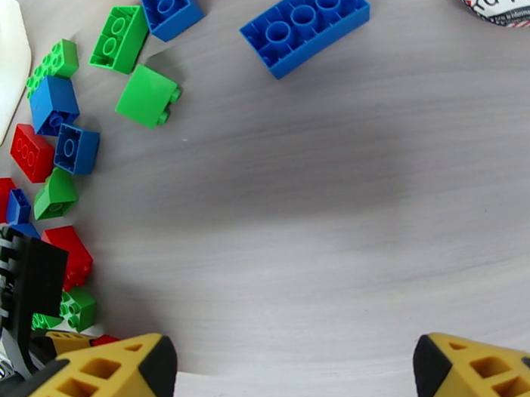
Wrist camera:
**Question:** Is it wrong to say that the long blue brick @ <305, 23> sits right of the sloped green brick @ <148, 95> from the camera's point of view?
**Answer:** No

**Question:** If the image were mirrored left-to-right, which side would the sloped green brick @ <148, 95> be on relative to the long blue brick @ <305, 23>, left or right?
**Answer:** Right

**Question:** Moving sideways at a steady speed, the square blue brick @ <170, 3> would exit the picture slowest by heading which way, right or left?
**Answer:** Right

